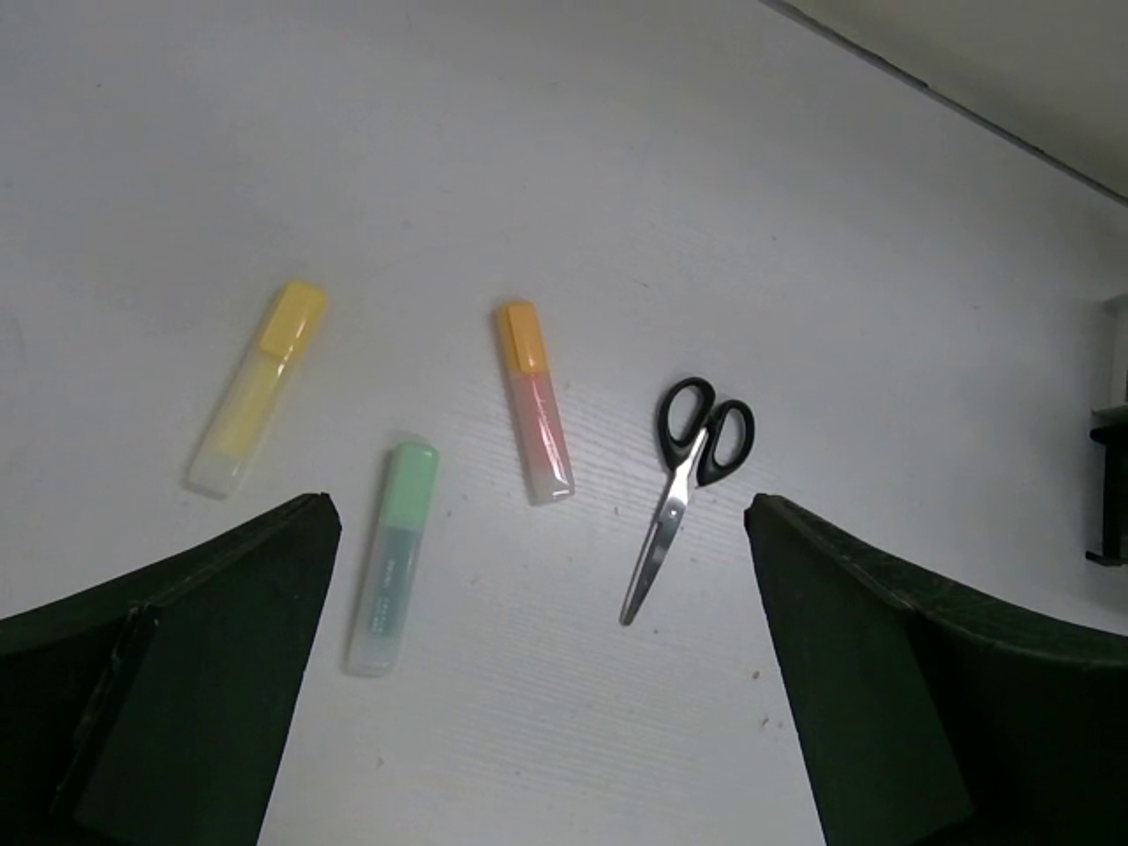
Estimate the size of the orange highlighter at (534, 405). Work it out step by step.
True span ≈ 11.8 cm
Edges: (513, 301), (554, 502)
Span in pixels = √((554 − 513)² + (502 − 301)²) = 205 px
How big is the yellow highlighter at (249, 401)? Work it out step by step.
True span ≈ 12.0 cm
Edges: (204, 494), (308, 284)
Span in pixels = √((308 − 204)² + (494 − 284)²) = 234 px
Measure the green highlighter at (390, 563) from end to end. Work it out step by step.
True span ≈ 11.9 cm
Edges: (367, 675), (417, 442)
Span in pixels = √((417 − 367)² + (675 − 442)²) = 238 px
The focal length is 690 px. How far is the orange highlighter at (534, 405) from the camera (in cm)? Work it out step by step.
Distance = focal length × true span / span in pixels = 690 × 11.8 / 205 = 39.7 cm
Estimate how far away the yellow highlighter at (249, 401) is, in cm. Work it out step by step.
Distance = focal length × true span / span in pixels = 690 × 12.0 / 234 = 35.4 cm
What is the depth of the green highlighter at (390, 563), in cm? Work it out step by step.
Distance = focal length × true span / span in pixels = 690 × 11.9 / 238 = 34.5 cm
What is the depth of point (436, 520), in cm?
37.1
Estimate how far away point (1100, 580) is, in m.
0.517
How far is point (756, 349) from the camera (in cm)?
46.1
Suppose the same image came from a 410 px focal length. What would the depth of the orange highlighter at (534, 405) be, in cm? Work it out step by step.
Distance = focal length × true span / span in pixels = 410 × 11.8 / 205 = 23.6 cm
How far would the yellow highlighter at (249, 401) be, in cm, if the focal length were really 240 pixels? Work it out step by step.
Distance = focal length × true span / span in pixels = 240 × 12.0 / 234 = 12.3 cm
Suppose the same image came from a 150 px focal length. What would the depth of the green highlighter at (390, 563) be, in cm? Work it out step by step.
Distance = focal length × true span / span in pixels = 150 × 11.9 / 238 = 7.5 cm
